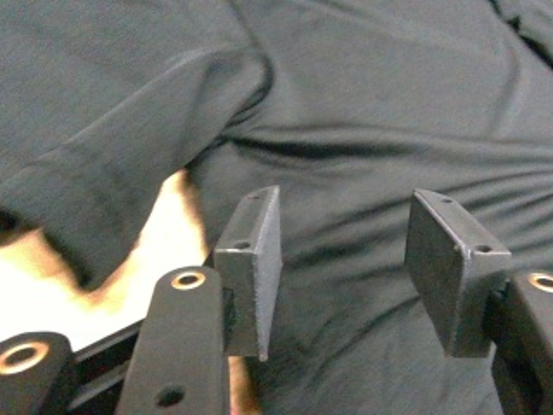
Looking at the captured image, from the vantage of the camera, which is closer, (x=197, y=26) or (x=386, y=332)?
(x=386, y=332)

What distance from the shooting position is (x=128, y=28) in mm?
148

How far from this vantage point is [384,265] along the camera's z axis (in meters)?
0.131

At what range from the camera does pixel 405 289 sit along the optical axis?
0.419 feet

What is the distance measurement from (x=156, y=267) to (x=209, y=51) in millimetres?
93

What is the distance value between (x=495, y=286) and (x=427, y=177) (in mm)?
102

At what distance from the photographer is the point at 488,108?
207mm

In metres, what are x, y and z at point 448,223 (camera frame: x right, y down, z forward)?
(0.038, 0.004, 0.080)

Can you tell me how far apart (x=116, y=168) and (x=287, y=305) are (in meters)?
0.065

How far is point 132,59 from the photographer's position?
14.1 cm

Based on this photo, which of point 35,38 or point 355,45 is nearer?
point 35,38

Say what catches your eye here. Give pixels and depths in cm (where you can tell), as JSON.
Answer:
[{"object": "sleeve", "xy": [116, 163]}, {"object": "cloth", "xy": [343, 260], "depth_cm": 12.8}]

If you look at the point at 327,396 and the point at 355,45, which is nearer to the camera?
the point at 327,396

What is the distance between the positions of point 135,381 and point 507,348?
0.200 feet

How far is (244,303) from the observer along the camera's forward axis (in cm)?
7.8

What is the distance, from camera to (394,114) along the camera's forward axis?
0.176m

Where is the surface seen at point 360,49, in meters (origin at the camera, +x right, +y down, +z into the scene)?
(0.044, -0.084, 0.194)

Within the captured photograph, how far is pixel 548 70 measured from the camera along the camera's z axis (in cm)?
26.1
